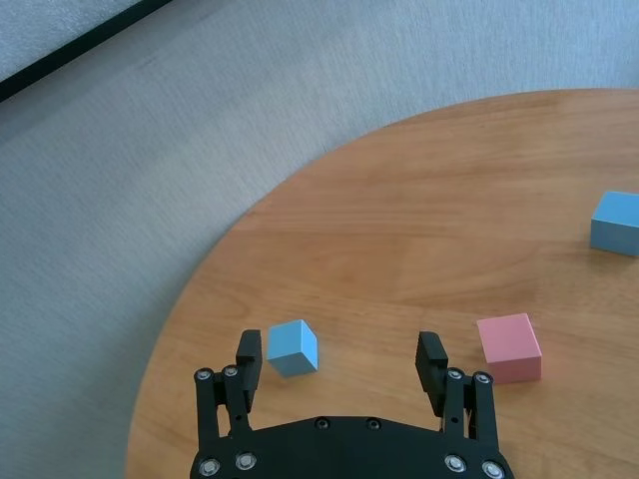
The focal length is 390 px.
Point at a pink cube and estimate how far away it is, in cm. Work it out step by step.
Pixel: (510, 348)
Opposite edges: (504, 317), (519, 381)
Apparent span = sqrt((519 - 504)^2 + (381 - 317)^2) = 66 px
True span: about 4.0 cm
Depth = focal length * true span / apparent span = 390 * 4.0 / 66 = 23.6 cm
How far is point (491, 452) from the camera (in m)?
0.106
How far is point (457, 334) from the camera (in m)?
0.282
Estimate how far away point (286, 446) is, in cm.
10.7
